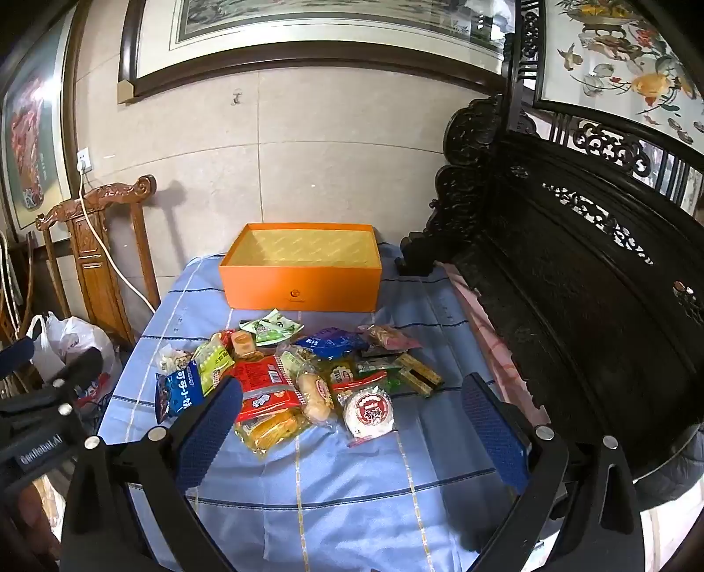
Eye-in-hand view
Next: the surface at 551,282 or the surface at 419,214, which is closer to the camera?
=> The surface at 551,282
Which is nearer to the camera, would you say: the surface at 164,378 or the surface at 513,155?
=> The surface at 164,378
In the actual world, the surface at 204,482 is how far from the surface at 513,155?
=> 83.8 centimetres
